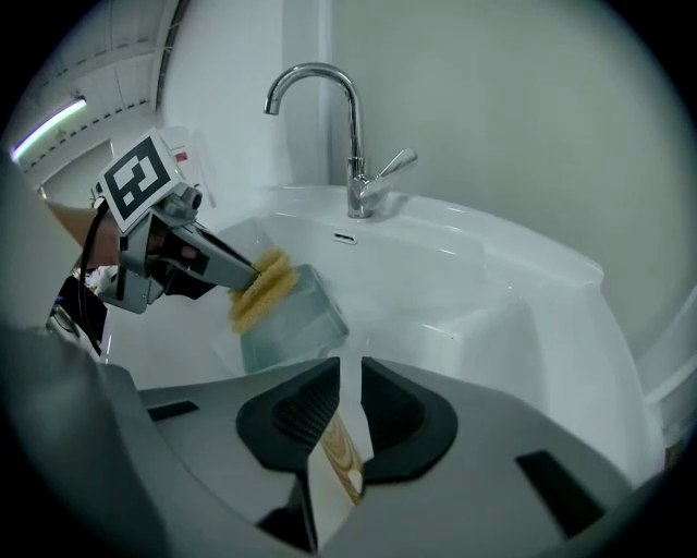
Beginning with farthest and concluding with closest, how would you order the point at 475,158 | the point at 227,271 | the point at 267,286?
the point at 475,158
the point at 267,286
the point at 227,271

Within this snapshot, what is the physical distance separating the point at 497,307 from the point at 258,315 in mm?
316

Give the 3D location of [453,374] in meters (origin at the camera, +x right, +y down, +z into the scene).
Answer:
(0.148, 0.139, 0.192)

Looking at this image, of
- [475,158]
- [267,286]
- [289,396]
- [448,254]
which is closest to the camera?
[289,396]

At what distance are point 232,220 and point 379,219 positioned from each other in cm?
39.6

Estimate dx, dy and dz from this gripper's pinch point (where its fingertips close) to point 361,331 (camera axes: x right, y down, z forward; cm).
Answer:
(2.6, 3.9, 16.3)

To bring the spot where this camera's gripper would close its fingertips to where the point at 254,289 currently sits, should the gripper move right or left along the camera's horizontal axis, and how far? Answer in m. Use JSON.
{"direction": "left", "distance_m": 0.101}

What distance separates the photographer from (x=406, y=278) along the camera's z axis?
0.256 m

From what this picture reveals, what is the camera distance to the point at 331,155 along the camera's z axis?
0.471 meters

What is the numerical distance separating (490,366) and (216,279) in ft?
1.075

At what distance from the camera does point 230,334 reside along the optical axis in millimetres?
254

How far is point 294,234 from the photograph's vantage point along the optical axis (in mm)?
354

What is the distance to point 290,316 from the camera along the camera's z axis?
0.970 ft

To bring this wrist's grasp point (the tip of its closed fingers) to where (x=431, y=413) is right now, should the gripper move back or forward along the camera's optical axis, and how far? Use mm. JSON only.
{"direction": "back", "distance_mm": 58}

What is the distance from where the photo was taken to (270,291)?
0.173 meters

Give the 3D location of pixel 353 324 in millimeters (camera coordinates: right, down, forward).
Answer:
(6, 82, 282)

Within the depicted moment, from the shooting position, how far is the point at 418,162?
14.24 inches

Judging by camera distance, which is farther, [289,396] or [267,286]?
[267,286]

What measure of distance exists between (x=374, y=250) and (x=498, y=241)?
0.712 feet

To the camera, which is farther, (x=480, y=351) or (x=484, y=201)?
(x=484, y=201)

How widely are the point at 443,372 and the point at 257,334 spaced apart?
0.307 m

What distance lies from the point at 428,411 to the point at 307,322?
0.261 metres

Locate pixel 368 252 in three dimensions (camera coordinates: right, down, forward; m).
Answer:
(0.032, -0.043, 0.276)

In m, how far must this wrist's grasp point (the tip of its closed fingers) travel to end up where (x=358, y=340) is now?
0.160

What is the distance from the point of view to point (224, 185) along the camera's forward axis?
0.677 metres

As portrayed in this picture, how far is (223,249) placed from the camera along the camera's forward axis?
17.2cm
